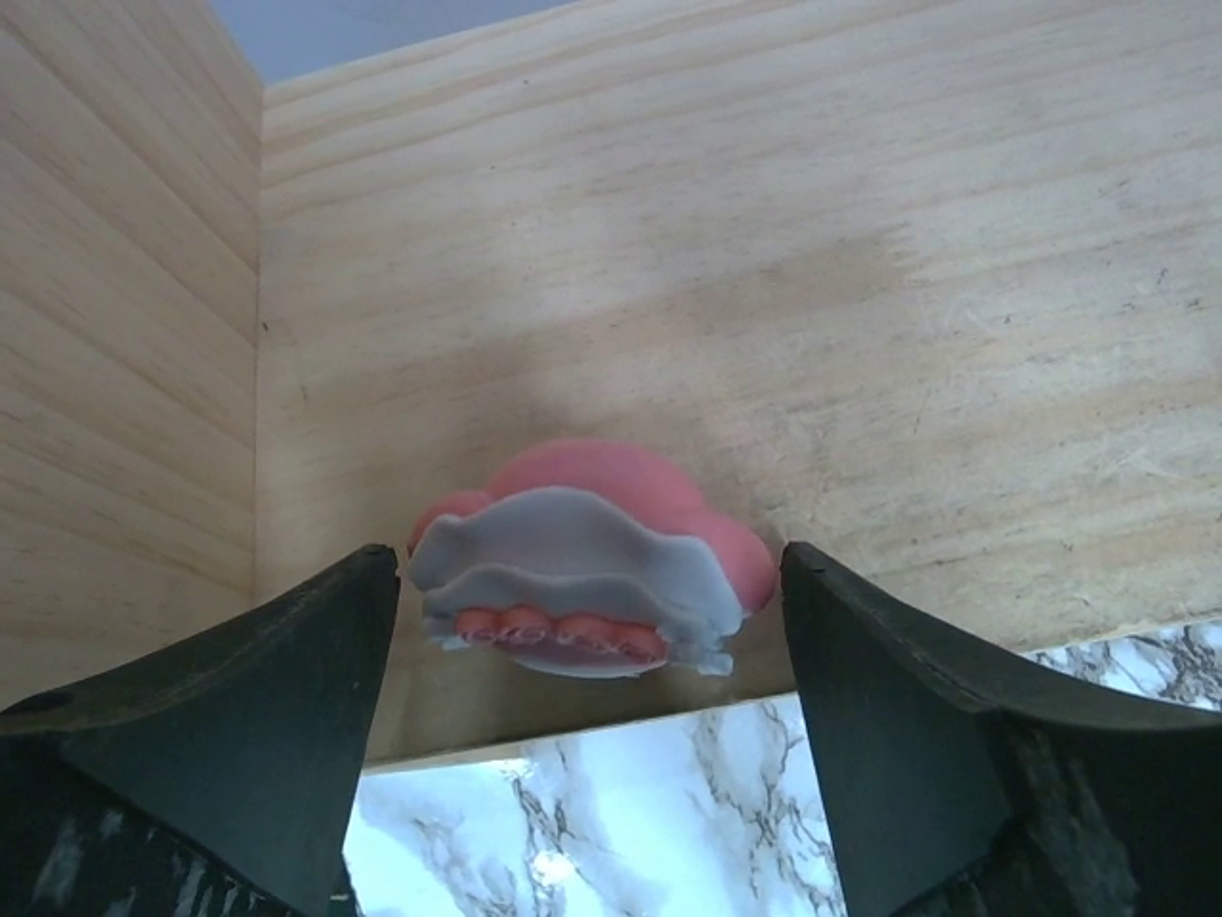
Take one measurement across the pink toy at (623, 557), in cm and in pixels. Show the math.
Actual size ≈ 5.7 cm
Edges: (411, 557), (772, 557)
Apparent size = 772 − 411 = 361 px
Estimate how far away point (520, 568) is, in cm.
10.4
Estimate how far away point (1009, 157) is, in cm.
18.0
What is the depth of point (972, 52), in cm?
19.2
